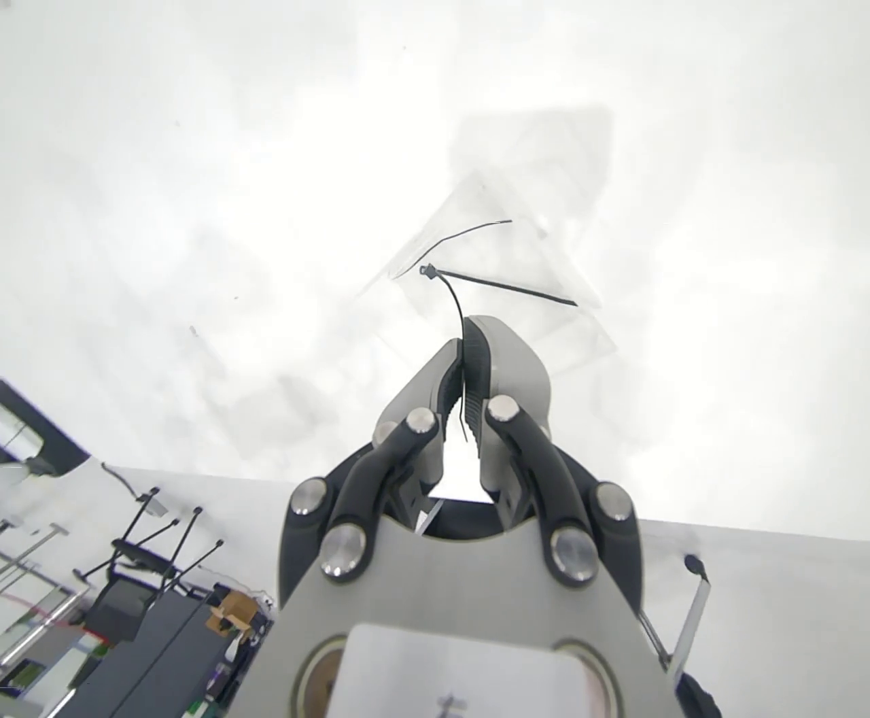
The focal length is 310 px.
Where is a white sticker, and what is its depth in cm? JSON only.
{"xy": [394, 672], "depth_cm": 4.5}
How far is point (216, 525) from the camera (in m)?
2.624
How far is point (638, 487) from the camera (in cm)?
22.1
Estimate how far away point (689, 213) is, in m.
0.131
